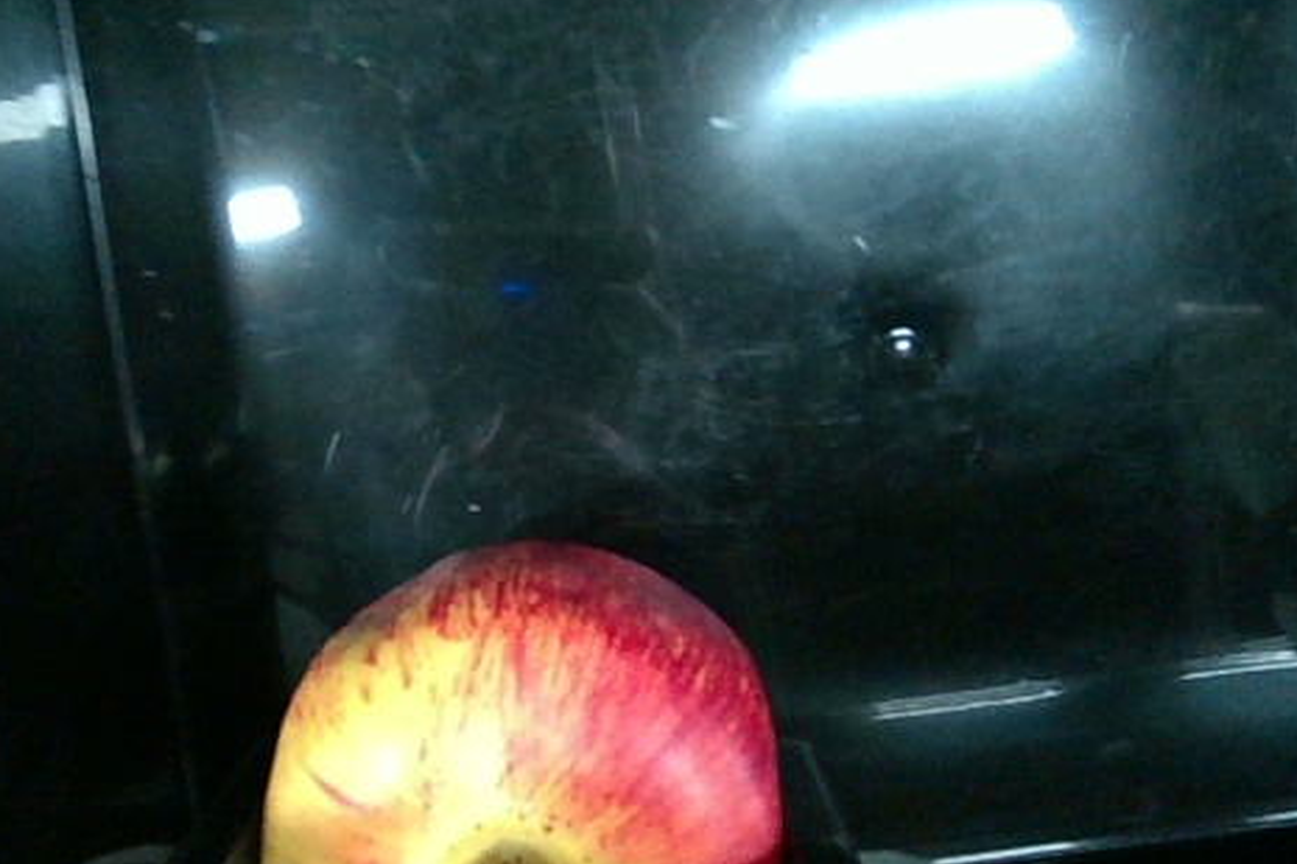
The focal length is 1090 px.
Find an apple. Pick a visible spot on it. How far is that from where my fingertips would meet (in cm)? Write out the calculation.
Where the fingertips would meet: pixel (533, 824), depth ≈ 16.4 cm
Apple: pixel (521, 806), depth ≈ 12.4 cm
Ahead = object depth - fingertip depth = 12.4 - 16.4 = -4.0 cm
Right of the fingertips ≈ 0.1 cm
Down from the fingertips ≈ -1.7 cm
Distance = √(ahead² + right² + down²) = √((-4.0)² + 0.1² + (-1.7)²) = 4.3 cm
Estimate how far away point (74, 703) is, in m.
0.17
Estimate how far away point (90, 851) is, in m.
0.17
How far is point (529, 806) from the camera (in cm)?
12.4
